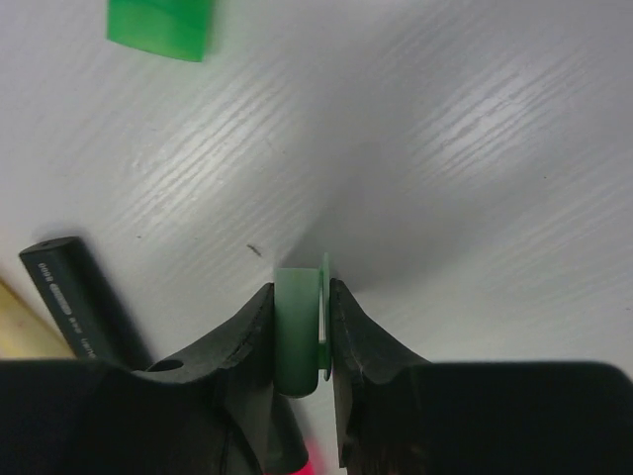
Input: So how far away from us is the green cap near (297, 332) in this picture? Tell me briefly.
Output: Estimated at 12.5 cm.
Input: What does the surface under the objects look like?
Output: Smooth, pale grey and slightly shiny
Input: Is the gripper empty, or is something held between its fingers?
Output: Something is held
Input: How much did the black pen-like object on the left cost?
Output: Can't tell from the photo
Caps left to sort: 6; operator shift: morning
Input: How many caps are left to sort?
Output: 6 caps
